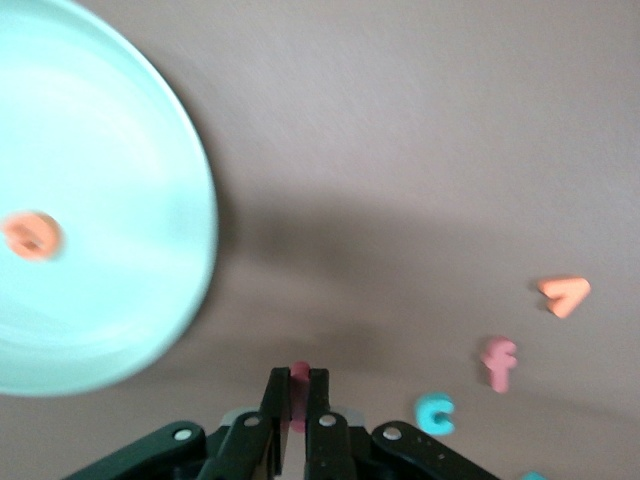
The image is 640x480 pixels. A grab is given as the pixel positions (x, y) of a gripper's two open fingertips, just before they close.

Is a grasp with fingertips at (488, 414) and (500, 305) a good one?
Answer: Yes

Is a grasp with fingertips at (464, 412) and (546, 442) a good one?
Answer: No

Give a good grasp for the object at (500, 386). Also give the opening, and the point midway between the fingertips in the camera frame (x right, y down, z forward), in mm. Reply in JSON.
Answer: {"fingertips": [[465, 355], [525, 366]], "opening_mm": 38, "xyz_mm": [104, 70, 232]}

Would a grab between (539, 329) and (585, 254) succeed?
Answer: Yes

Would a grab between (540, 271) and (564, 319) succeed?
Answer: Yes

